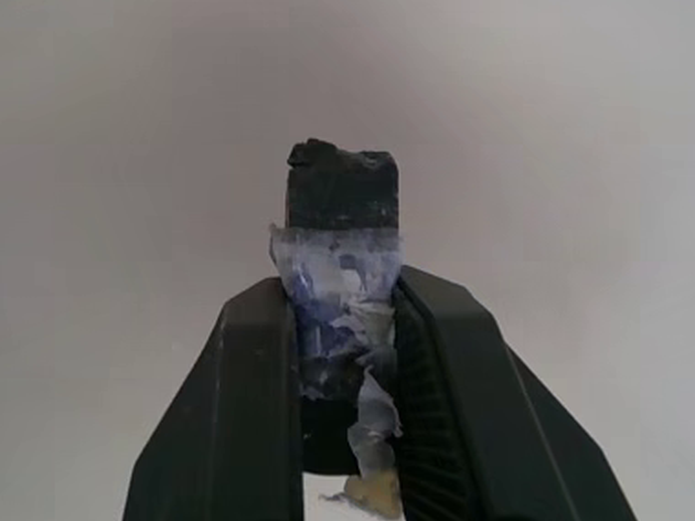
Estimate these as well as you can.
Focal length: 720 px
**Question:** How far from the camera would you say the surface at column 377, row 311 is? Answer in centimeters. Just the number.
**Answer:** 8.6

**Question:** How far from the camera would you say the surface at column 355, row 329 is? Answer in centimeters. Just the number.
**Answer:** 8.6

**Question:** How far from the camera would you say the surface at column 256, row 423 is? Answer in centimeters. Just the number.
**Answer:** 6.5

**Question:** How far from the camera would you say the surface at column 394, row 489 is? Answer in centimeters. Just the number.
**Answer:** 8.3

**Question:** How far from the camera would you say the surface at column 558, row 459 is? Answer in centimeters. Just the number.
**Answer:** 6.5

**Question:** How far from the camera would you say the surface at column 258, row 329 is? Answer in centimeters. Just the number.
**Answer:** 7.6

